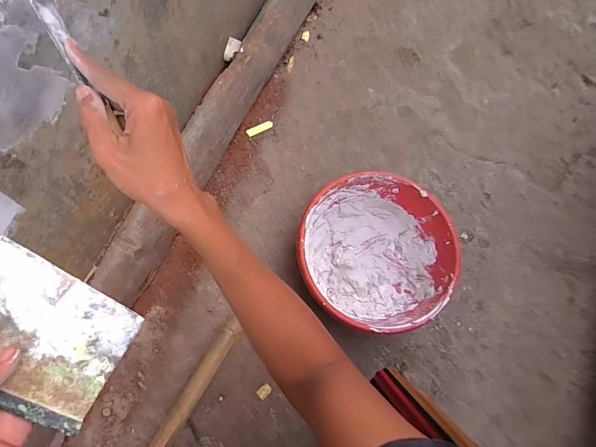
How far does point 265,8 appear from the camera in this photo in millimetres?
691

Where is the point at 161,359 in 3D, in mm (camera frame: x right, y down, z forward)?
(-229, 227, 546)

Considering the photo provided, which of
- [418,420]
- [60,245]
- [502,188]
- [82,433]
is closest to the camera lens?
[418,420]

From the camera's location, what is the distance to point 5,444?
7.73 inches

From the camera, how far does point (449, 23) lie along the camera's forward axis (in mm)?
848

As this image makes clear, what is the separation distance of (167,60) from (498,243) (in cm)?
65.7

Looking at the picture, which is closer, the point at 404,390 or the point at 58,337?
the point at 58,337

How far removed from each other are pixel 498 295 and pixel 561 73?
1.788ft

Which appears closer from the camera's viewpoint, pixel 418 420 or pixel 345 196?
pixel 418 420

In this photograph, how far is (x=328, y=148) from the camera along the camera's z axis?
0.70 m

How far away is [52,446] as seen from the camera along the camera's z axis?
1.565ft

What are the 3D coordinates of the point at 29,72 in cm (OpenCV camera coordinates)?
(-23.9, -13.5, 27.7)

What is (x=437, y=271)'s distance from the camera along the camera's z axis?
60.2 cm

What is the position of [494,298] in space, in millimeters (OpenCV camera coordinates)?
(349, 136, 655)

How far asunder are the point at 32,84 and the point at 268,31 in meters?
0.50

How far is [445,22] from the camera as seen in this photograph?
847mm

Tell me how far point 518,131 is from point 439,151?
19.5 centimetres

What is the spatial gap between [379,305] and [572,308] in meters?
0.35

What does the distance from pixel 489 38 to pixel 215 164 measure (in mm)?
712

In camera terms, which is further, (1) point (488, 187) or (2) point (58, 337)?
(1) point (488, 187)

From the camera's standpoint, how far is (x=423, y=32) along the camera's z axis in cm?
82.8

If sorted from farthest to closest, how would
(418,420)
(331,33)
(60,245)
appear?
1. (331,33)
2. (60,245)
3. (418,420)

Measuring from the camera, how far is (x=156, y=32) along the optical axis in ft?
1.38
